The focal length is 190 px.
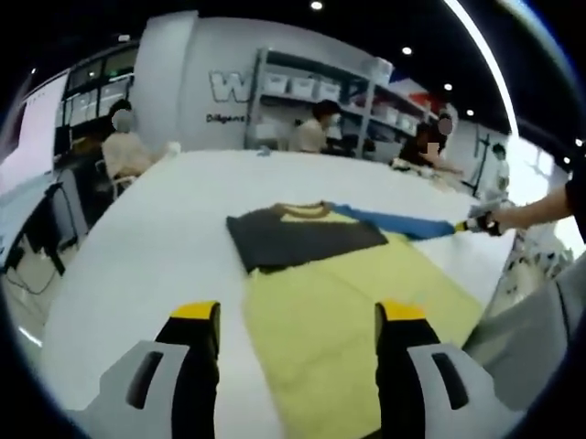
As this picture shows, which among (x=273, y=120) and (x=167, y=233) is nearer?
(x=167, y=233)

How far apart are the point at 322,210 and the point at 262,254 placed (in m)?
0.218

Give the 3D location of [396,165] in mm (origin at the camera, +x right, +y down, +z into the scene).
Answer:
(755, -418, 1320)

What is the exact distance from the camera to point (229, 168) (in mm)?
682

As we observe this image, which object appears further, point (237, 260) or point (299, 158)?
point (299, 158)

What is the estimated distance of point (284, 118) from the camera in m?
2.533

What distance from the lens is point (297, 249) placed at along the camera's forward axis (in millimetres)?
316

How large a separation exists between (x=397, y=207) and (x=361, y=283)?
427mm

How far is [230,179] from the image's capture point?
0.577 meters

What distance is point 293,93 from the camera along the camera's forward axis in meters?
1.982

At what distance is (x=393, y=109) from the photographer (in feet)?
8.197

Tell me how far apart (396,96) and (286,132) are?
1922 millimetres

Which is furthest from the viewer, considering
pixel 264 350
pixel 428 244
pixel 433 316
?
pixel 428 244

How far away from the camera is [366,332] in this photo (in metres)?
0.195

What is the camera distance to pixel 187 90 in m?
1.857

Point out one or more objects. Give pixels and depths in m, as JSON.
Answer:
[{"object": "yellow short-sleeved cloth shirt", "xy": [352, 306], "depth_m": 0.230}, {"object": "mustard collar", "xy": [306, 209], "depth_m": 0.449}, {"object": "big white table", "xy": [137, 238], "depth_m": 0.267}]

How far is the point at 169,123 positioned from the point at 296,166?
2.062 metres

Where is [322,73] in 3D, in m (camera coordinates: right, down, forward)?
(0.373, -2.168, 2.282)
